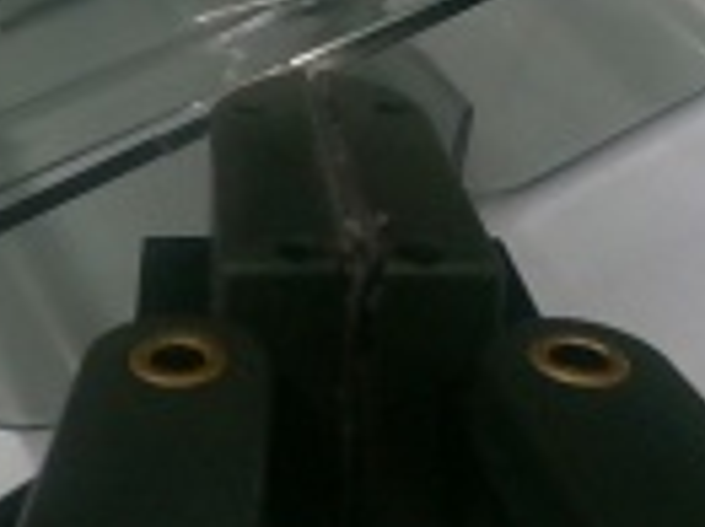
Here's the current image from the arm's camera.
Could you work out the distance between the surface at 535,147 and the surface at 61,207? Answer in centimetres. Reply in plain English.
The distance separating the surface at 535,147 and the surface at 61,207 is roughly 6.8 cm.
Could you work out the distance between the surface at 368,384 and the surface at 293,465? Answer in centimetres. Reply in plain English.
The distance separating the surface at 368,384 and the surface at 293,465 is roughly 0.8 cm.
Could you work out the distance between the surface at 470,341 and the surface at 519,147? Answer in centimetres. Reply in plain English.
The distance separating the surface at 470,341 and the surface at 519,147 is roughly 6.9 cm.
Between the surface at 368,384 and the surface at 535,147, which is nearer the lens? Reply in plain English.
The surface at 535,147 and the surface at 368,384 differ in depth, and the closer of them is the surface at 368,384.
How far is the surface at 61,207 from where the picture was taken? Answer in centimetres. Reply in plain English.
Relative to the camera, the surface at 61,207 sits at a depth of 9.8 cm.
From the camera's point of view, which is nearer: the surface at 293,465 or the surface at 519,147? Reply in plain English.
Measured from the camera, the closer of the surface at 293,465 and the surface at 519,147 is the surface at 293,465.
